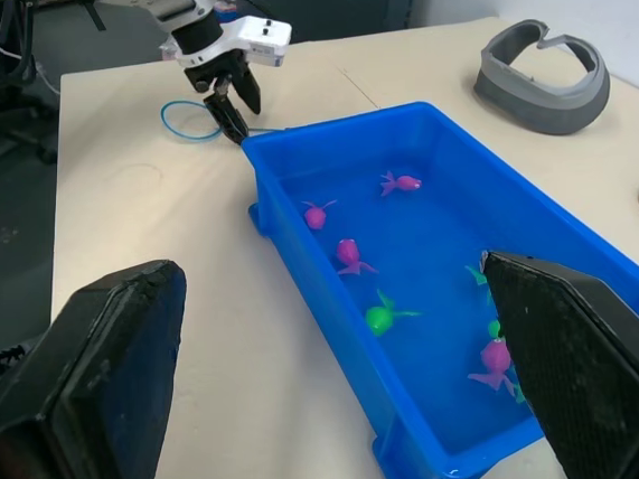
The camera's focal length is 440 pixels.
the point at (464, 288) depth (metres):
0.337
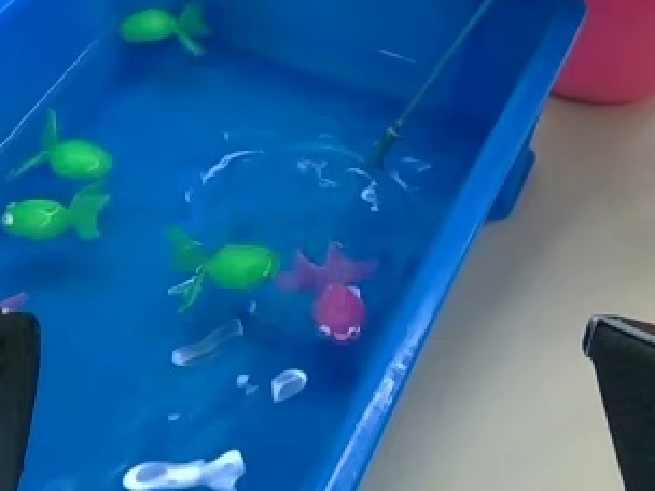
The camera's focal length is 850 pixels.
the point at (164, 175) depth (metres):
0.329
